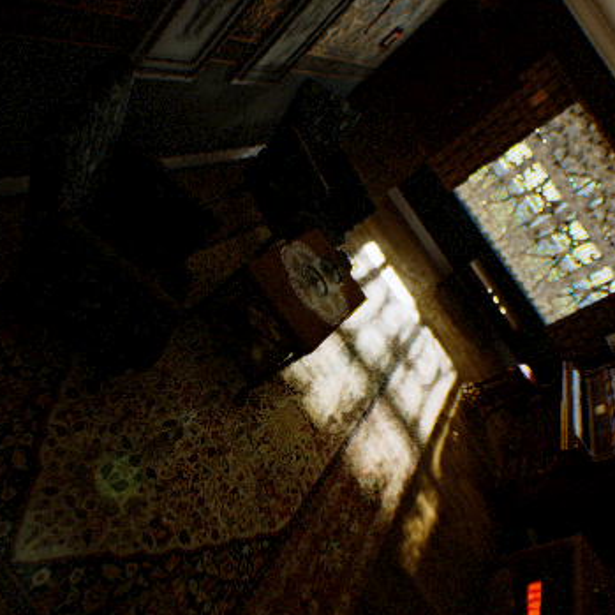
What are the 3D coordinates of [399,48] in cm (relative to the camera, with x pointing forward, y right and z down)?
(661, 91, -268)

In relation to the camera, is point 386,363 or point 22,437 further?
point 386,363

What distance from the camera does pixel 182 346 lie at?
373cm

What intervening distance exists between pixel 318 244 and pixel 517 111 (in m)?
5.23

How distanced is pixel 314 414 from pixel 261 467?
3.03ft

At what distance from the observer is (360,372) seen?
5491mm

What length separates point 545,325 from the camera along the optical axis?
9.18 meters

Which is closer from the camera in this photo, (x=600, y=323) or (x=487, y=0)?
(x=487, y=0)

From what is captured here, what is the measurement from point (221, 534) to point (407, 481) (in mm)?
2451

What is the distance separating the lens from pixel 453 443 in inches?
251

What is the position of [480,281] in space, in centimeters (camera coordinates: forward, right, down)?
(857, 239, -30)

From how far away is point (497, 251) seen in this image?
9.18 metres

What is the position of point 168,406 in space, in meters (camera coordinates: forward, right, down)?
(3.33, -0.86, 0.62)

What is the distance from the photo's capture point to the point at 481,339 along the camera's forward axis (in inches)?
363

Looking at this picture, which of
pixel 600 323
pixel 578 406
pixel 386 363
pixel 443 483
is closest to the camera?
pixel 443 483

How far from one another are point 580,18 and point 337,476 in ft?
22.2

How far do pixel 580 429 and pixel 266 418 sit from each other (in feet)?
13.3

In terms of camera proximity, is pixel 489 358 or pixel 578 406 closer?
pixel 578 406

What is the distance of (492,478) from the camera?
6.45 meters

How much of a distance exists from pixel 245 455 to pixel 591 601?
2990 millimetres

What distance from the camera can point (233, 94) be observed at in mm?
4474

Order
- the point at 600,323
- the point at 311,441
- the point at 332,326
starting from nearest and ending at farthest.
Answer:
the point at 332,326
the point at 311,441
the point at 600,323

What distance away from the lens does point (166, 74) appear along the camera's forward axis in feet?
11.0
